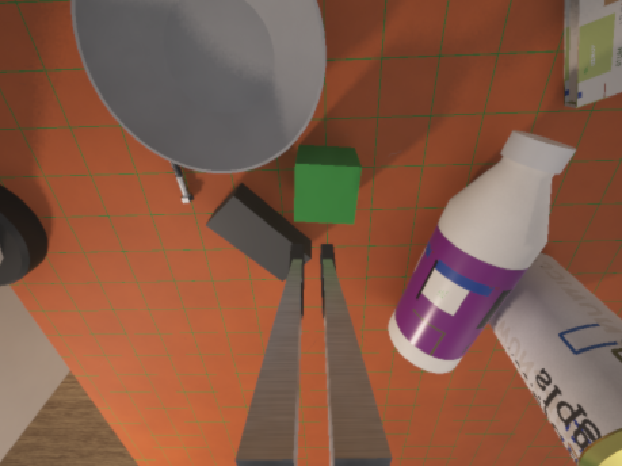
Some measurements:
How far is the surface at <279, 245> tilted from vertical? Approx. 89 degrees
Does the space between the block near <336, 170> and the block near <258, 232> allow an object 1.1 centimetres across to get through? Yes
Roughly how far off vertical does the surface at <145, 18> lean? Approx. 52 degrees
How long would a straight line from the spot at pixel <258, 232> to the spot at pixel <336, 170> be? Approx. 7.0 centimetres
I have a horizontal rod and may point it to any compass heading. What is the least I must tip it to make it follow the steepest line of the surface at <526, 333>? Approx. 90 degrees
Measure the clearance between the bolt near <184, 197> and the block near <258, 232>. Approx. 1.5 centimetres
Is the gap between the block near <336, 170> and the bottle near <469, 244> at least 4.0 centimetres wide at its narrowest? Yes
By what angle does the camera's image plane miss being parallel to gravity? Approx. 57 degrees
